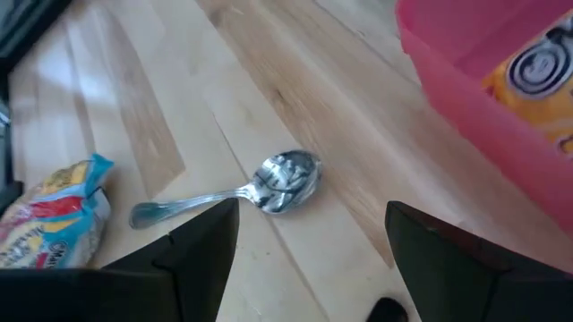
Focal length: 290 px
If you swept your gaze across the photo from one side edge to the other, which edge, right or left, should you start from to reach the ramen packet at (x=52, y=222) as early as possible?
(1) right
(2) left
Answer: (2)
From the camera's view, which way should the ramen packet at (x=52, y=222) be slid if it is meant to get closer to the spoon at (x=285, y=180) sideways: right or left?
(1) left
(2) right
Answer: (2)
